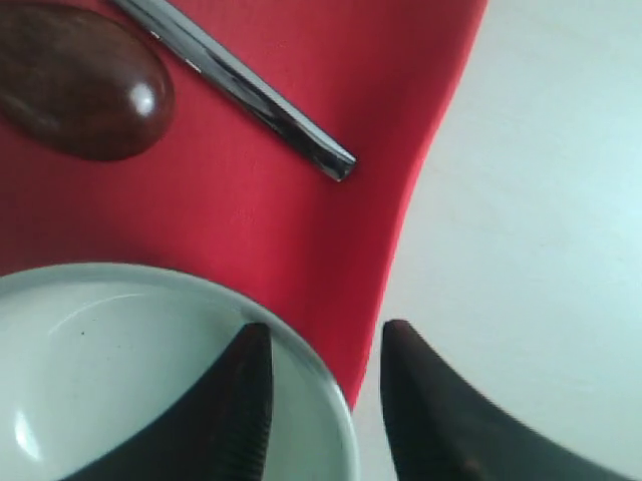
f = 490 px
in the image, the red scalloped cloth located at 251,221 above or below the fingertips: above
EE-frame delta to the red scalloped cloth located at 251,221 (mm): 24 left; 16 up; 53 forward
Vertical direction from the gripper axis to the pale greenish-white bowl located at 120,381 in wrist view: down
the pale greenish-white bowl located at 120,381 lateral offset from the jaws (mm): 67 left
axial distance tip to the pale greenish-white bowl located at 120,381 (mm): 36
